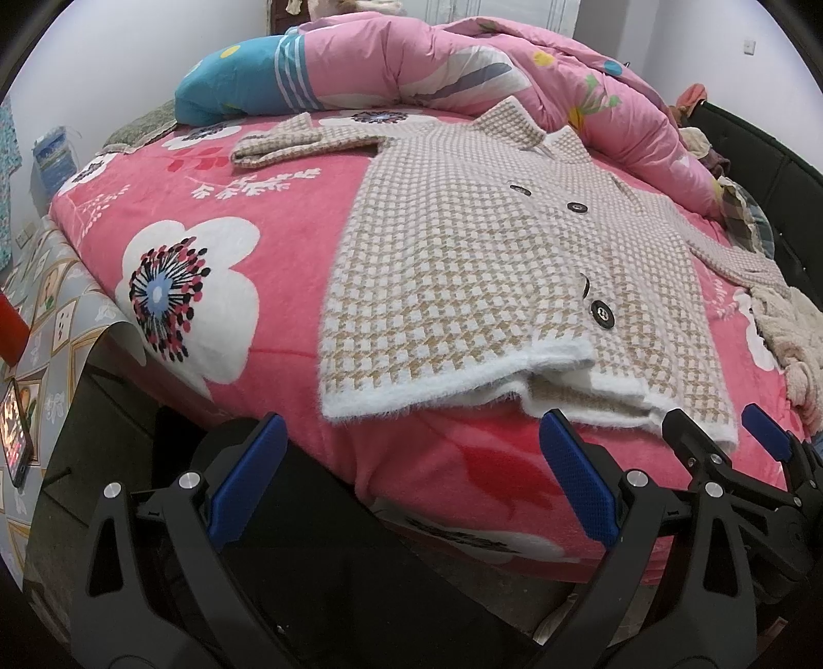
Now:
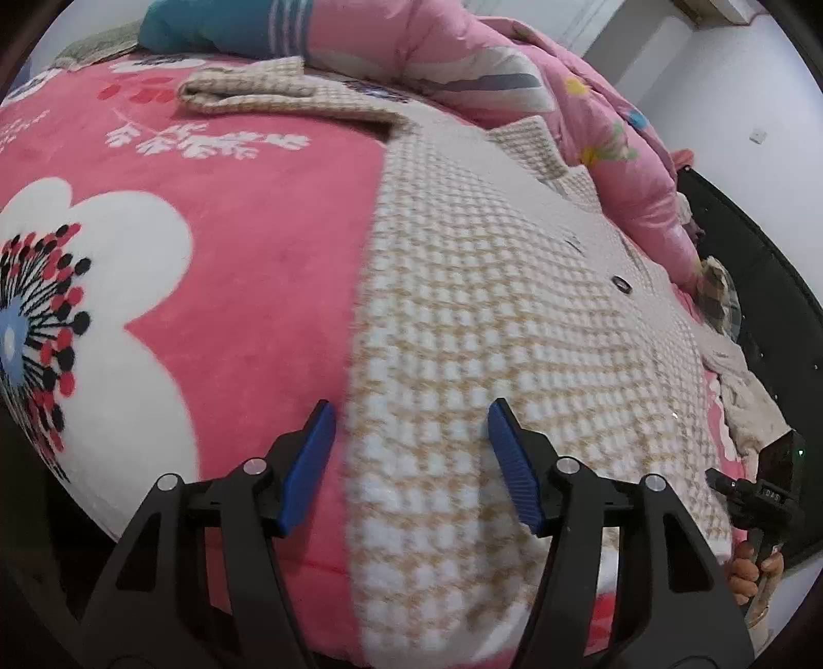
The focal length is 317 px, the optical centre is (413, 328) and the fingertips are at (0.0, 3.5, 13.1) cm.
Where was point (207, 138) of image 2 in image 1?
[258, 183]
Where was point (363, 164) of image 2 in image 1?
[353, 176]
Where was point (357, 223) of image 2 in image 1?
[344, 210]
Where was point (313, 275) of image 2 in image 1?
[318, 236]
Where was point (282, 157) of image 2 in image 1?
[304, 184]
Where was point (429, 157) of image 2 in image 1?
[399, 159]
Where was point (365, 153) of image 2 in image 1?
[356, 168]
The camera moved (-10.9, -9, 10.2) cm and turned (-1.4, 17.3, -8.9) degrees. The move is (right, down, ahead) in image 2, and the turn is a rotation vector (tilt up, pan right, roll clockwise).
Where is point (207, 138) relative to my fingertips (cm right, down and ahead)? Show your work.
Match in image 1: (258, 183)
Lens distortion: too large to triangulate
Depth: about 17.1 cm
Right of the camera: about -15.8 cm
Down from the camera: about -14.5 cm
Offset = (right, down, depth) - fingertips = (-15.8, -14.5, 17.1) - (0.0, 3.5, 13.1) = (-15.8, -18.0, 4.0) cm
Between the fingers? no
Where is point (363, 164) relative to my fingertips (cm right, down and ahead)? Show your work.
Match in image 1: (353, 176)
Lens distortion: large, but it mostly cancels out here
Corrected for the turn = (353, 176) rotated by (1.4, -17.3, 8.9) degrees = (272, 134)
Shift in x = 272 - 363 = -91 px
Pixels from centre = 272 - 413 = -141 px
Depth = (focal length * move right - pixels from centre * move ahead) / shift = (317 * (-10.9) - (-141) * 10.2) / (-91) = (-3455.3 - (-1438.2)) / (-91) = -2017.1 / (-91) = 22.2 cm
Right of the camera: about -3.9 cm
Down from the camera: about -12.7 cm
Offset = (right, down, depth) - fingertips = (-3.9, -12.7, 22.2) - (0.0, 3.5, 13.1) = (-3.9, -16.2, 9.1) cm
Between the fingers? no
